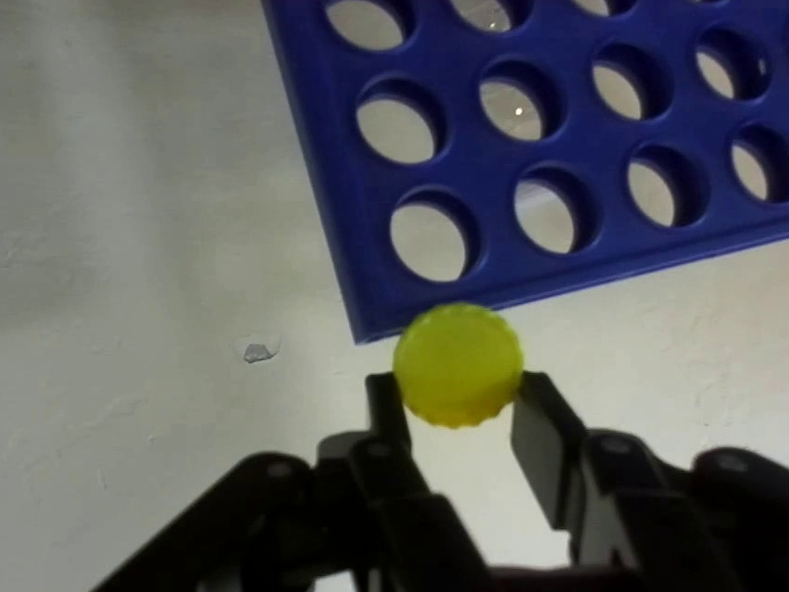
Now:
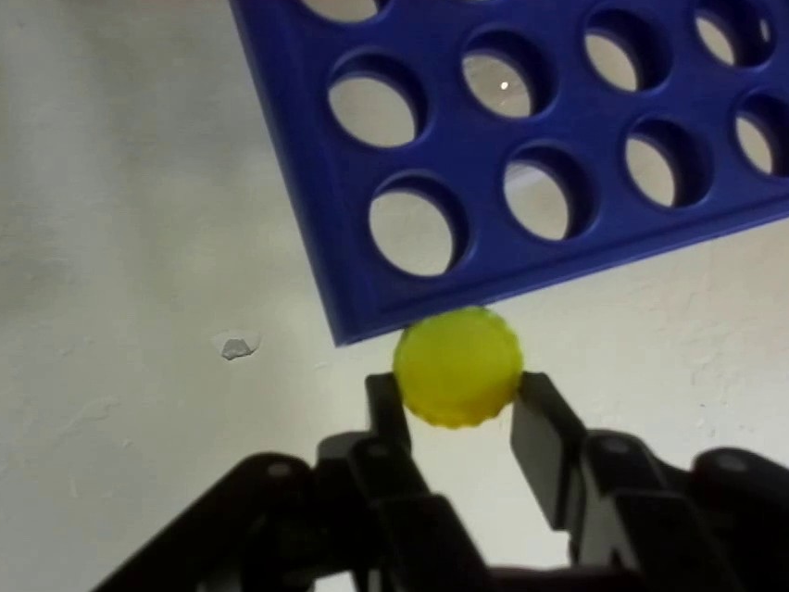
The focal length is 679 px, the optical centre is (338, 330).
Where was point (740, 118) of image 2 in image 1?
[736, 146]
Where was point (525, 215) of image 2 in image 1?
[534, 230]
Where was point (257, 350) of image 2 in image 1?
[277, 355]
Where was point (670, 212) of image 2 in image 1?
[669, 231]
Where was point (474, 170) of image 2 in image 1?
[487, 187]
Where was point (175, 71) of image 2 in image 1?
[209, 90]
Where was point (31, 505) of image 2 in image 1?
[60, 492]
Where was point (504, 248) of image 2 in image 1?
[512, 258]
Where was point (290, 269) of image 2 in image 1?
[311, 279]
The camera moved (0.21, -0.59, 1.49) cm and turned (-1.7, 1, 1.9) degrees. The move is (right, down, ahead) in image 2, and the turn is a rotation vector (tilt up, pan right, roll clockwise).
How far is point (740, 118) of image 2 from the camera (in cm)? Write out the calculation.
In image 1: (736, 146)
Lens distortion: small
Without the rotation = (736, 146) rotated by (1.7, -1, -1.9) degrees = (717, 113)
Parallax in x = 717 − 740 = -23 px
Pixels from centre = 717 − 338 = 379 px
Depth = (focal length × move right − pixels from centre × move ahead) / parallax = (679 × 0.21 − 379 × 1.49) / (-23) = (142.59 − 564.71) / (-23) = -422.12 / (-23) = 18.4 cm
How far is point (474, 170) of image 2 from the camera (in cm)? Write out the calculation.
In image 1: (487, 187)
Lens distortion: small
Without the rotation = (487, 187) rotated by (1.7, -1, -1.9) degrees = (470, 162)
Parallax in y = 162 − 170 = -8 px, too small to triangulate
Estimated depth ≈ 15.8 cm
